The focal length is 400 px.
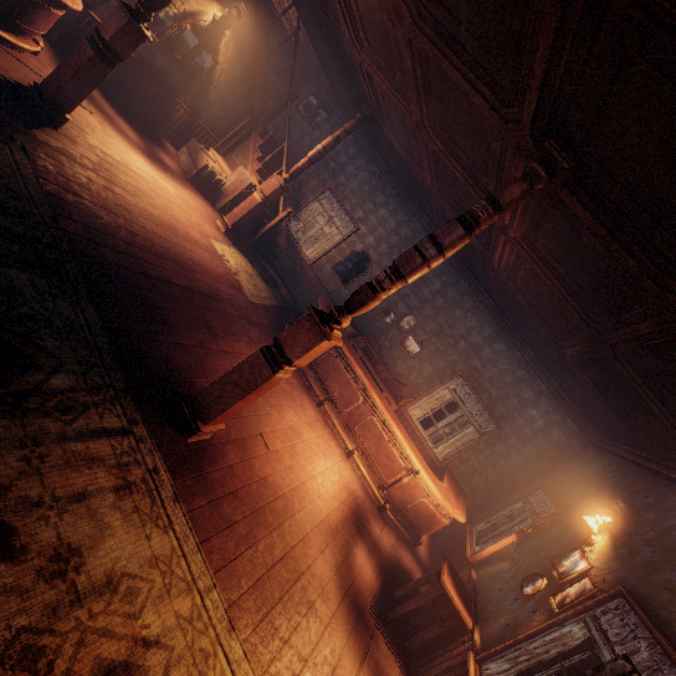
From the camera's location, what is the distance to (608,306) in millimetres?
4022

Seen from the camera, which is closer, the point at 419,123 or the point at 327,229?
the point at 419,123

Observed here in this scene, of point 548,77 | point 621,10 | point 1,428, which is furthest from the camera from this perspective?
point 548,77

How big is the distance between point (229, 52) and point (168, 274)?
5931mm

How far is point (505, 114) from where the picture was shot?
347 cm

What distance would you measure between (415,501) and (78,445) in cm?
532

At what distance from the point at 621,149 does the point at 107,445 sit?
13.0 feet

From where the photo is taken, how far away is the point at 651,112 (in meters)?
2.11

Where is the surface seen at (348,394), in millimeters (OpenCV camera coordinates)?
(188, 998, 7052)

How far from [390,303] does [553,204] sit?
629 cm

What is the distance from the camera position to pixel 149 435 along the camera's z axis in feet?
10.7

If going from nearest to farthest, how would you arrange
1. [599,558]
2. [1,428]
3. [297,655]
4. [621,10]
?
[621,10] → [1,428] → [297,655] → [599,558]

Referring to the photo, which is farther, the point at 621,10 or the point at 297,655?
the point at 297,655

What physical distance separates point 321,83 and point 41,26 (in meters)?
7.42

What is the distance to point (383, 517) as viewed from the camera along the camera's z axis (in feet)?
21.7

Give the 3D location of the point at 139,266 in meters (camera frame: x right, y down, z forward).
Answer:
(-2.36, -0.85, 4.74)

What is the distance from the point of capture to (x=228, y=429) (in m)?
4.30

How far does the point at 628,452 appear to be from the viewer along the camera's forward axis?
6.56 meters

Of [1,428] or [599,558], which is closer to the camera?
[1,428]

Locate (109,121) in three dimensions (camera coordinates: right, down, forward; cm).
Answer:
(-391, -372, 681)

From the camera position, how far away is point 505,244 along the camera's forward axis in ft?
18.7

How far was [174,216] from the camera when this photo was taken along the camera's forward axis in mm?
6709

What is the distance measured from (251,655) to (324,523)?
205cm
